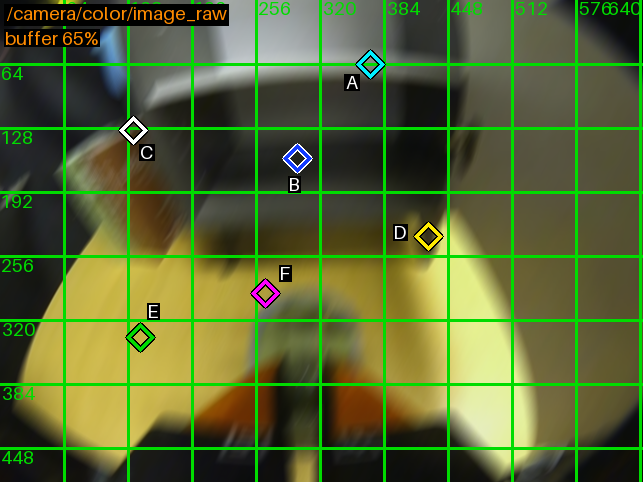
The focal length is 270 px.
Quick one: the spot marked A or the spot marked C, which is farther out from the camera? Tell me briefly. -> The farther one is the spot marked C.
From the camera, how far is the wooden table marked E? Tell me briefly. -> 31.0 cm.
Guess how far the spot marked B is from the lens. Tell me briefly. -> Roughly 43.5 cm from the viewpoint.
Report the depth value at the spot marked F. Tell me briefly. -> Roughly 37.0 cm from the viewpoint.
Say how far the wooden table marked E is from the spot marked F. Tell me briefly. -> It's about 20.7 cm.
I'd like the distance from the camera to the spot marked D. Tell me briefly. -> Around 37.0 cm.
